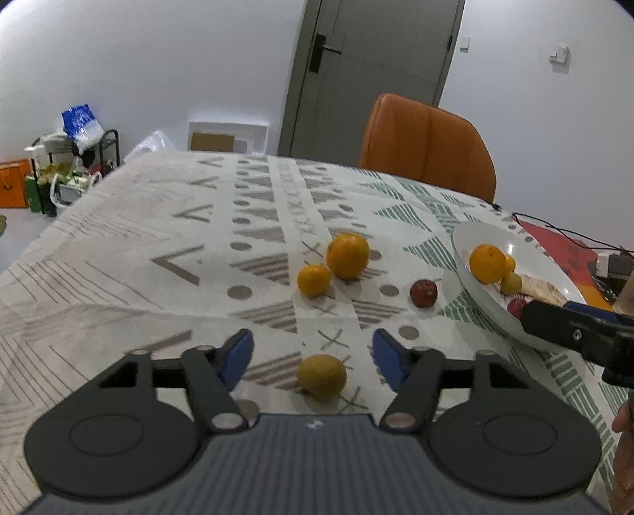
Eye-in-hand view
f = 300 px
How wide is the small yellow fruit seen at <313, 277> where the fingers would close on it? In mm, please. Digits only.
25
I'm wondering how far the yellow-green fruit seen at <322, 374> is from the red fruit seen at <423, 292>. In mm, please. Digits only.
125
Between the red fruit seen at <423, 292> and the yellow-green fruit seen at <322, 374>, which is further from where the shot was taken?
red fruit
